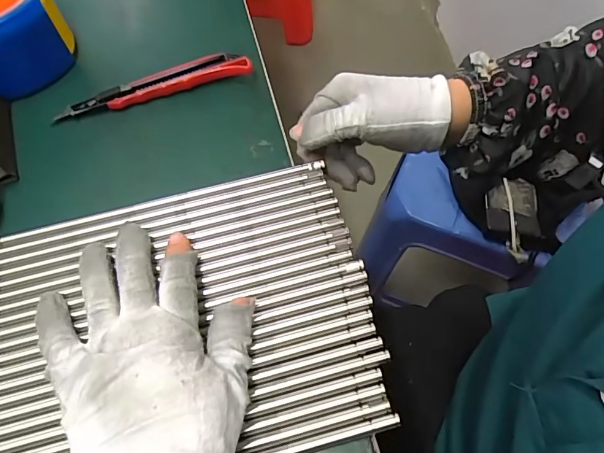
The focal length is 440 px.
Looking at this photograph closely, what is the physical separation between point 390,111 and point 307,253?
0.109 m

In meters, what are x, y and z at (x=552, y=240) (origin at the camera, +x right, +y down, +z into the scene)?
(0.344, 0.020, 0.597)

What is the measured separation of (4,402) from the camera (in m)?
0.243

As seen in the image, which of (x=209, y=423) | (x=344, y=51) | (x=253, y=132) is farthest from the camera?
(x=344, y=51)

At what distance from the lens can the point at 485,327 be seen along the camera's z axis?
0.400 m

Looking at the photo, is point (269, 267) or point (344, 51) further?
point (344, 51)

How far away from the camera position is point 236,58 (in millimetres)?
343

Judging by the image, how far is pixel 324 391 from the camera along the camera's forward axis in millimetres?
240

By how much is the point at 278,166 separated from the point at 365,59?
1387 millimetres

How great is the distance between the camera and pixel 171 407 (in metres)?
0.200

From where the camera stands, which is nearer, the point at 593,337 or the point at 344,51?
the point at 593,337

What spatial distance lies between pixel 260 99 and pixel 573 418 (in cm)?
28.6

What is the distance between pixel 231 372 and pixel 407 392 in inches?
8.63

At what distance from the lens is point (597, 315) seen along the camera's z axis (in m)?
0.189

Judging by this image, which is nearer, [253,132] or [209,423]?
[209,423]

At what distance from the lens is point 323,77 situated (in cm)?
146.3

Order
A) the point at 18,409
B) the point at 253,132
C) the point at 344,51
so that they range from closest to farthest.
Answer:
1. the point at 18,409
2. the point at 253,132
3. the point at 344,51

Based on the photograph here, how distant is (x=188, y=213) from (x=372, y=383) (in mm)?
158

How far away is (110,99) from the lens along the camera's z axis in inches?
13.20

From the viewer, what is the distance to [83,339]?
0.842 ft

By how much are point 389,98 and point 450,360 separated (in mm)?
240

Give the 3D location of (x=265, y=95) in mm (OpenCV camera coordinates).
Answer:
(-29, -105, 347)

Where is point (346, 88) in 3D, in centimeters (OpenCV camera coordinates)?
(3.1, -9.6, 30.2)
